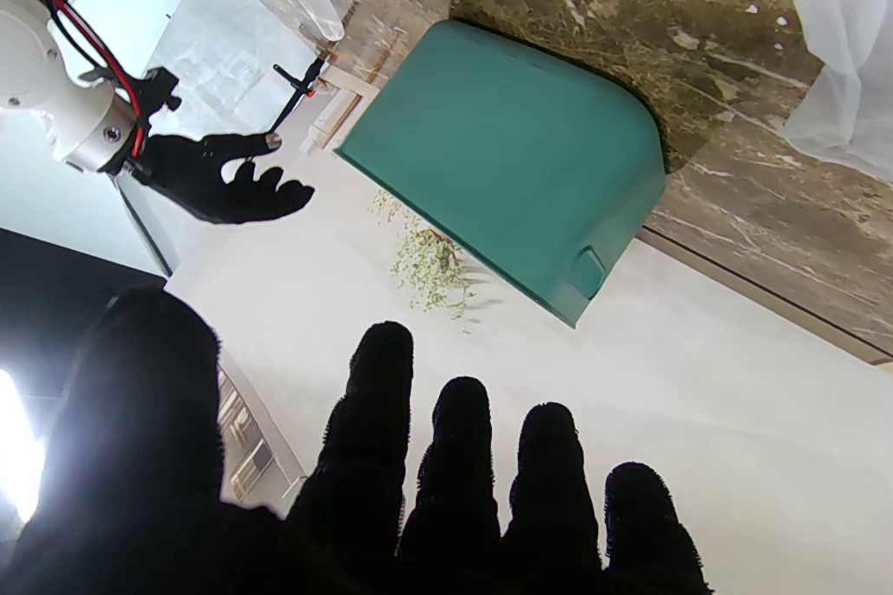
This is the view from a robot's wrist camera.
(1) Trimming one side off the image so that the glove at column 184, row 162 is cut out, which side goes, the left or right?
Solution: left
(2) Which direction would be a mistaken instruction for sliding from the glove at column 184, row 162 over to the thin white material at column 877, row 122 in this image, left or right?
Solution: left
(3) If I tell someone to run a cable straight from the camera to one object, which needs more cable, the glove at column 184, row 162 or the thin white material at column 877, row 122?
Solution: the glove
